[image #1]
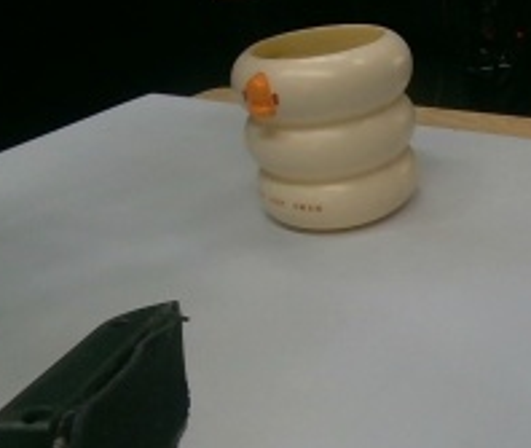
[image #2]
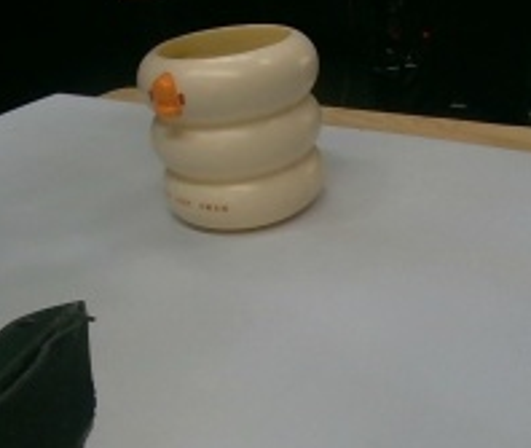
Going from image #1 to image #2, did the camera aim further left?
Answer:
no
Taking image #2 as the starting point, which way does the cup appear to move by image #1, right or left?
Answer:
right
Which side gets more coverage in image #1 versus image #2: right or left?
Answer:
left
